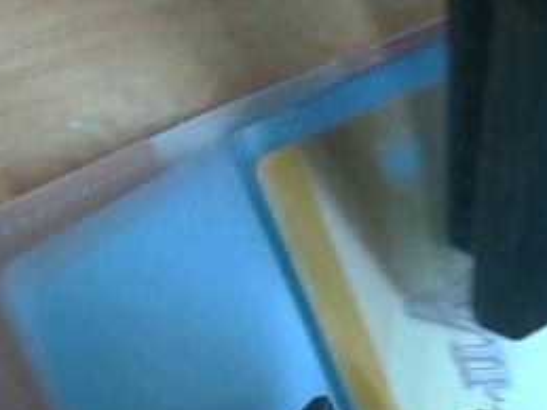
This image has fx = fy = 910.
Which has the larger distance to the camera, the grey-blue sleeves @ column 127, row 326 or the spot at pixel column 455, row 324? The spot at pixel column 455, row 324, by depth.
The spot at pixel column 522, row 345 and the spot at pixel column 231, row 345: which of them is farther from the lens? The spot at pixel column 522, row 345 is more distant.
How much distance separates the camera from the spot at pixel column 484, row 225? Approximately 0.138m.
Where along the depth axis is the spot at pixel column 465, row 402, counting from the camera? Depth: 0.173m.
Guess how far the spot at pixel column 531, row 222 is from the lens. Roughly 0.129m from the viewpoint.
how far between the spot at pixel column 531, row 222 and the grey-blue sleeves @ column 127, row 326 Close to 0.062m.
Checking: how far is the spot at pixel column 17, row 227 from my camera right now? Roughly 0.144m from the viewpoint.
